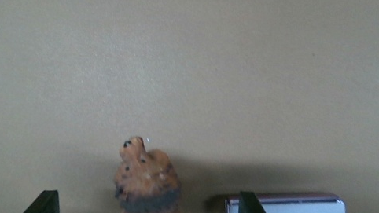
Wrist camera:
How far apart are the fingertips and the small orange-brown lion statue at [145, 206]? about 26 millimeters
